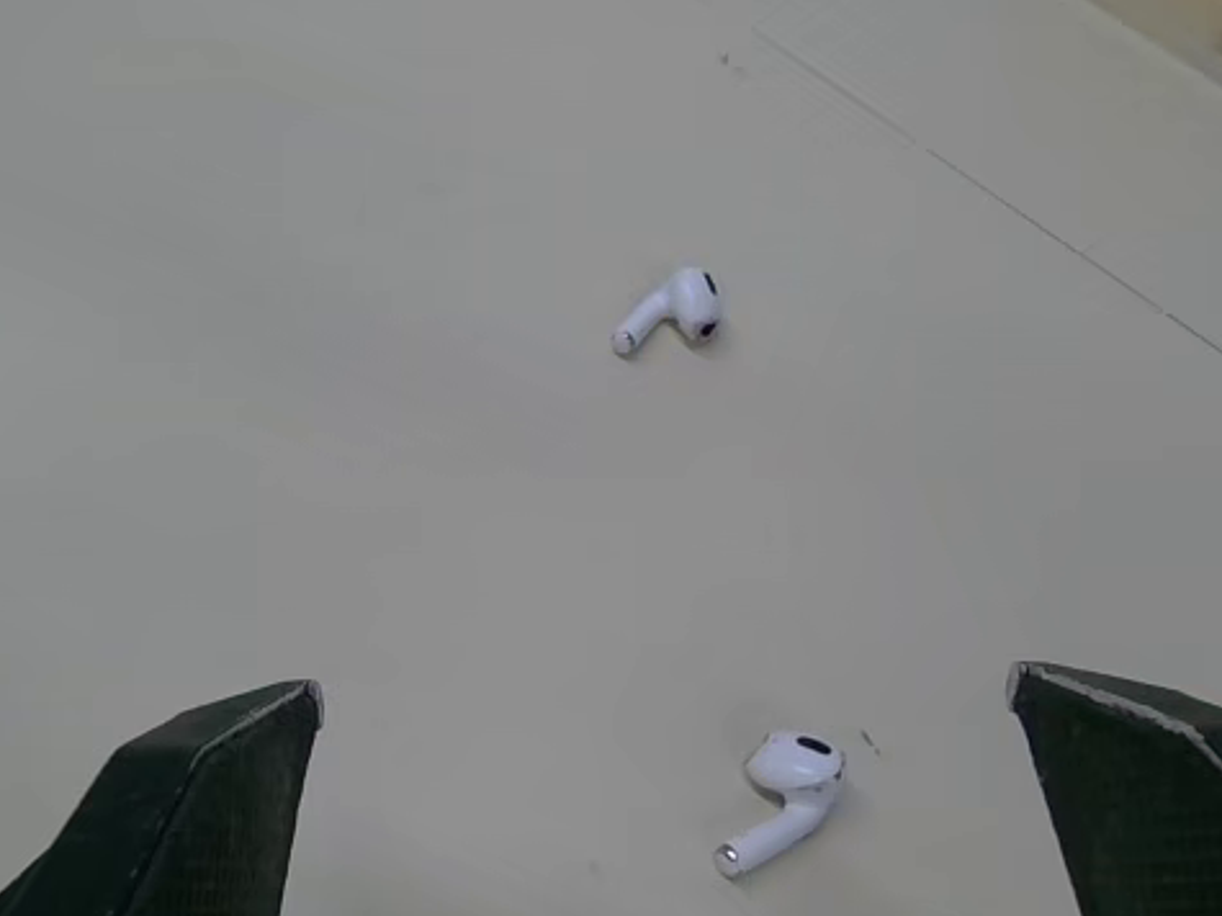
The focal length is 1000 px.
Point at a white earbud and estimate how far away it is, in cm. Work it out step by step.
Pixel: (796, 768)
Opposite edges: (763, 864), (807, 738)
Span in the image = √((807 − 763)² + (864 − 738)²) = 133 px
True span ≈ 2.4 cm
Depth = focal length × true span / span in the image = 1000 × 2.4 / 133 = 18.0 cm
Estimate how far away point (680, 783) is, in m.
0.182
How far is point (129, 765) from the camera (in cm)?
7.4
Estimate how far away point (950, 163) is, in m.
0.312
